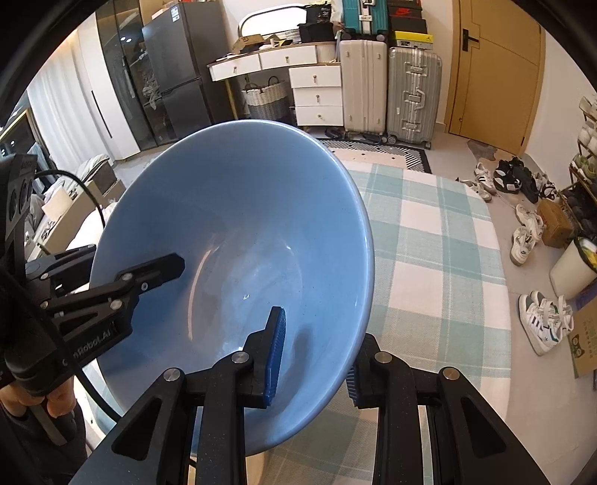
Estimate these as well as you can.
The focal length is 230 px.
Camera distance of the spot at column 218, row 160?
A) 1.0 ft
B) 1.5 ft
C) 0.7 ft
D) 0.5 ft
D

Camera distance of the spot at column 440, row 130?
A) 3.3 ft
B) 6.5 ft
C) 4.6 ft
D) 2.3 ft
B

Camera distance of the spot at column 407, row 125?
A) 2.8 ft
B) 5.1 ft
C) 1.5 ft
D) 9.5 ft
B

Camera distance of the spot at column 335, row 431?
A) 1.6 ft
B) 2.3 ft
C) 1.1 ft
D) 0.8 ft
D

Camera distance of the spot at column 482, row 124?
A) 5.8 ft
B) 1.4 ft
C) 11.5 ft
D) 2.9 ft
A

